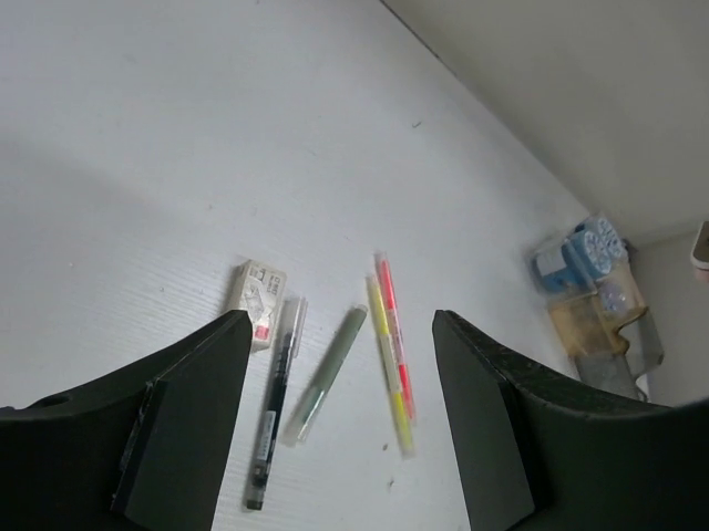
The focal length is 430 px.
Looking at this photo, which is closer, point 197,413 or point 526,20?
point 197,413

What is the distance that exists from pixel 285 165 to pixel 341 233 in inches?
2.87

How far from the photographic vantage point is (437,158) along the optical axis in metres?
0.499

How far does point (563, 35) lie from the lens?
0.537 meters

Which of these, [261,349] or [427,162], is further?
[427,162]

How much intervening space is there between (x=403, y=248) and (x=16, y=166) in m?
0.296

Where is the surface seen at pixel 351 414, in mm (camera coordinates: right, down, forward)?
(-4, 107, 326)

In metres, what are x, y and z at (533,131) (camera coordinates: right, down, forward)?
(0.275, -0.220, 0.673)

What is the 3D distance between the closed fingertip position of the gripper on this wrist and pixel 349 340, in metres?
0.188

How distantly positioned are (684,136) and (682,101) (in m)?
0.069

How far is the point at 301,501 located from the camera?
0.281 metres

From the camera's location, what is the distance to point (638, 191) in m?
0.745

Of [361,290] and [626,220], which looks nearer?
[361,290]

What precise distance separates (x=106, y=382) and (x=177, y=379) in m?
0.013

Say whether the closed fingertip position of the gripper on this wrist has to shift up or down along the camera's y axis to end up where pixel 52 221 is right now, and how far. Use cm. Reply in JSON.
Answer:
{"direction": "up", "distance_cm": 4.4}

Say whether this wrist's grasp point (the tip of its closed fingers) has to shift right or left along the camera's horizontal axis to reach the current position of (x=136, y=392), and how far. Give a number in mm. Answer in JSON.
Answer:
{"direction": "left", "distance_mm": 34}

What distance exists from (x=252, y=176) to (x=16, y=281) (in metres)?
0.164

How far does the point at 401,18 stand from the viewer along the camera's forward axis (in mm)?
554

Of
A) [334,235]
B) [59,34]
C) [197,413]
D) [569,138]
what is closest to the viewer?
[197,413]

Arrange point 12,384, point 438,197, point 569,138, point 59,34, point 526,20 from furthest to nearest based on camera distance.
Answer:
point 569,138, point 526,20, point 438,197, point 59,34, point 12,384

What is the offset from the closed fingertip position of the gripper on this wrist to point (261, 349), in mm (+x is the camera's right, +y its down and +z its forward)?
(-57, 35, 136)

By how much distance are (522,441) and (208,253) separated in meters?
0.254

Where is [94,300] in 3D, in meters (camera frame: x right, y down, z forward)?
(-0.145, 0.016, 0.237)

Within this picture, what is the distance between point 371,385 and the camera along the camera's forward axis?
346 millimetres

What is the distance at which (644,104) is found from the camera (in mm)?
598

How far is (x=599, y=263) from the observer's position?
529 millimetres

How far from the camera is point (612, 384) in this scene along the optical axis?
0.535 meters
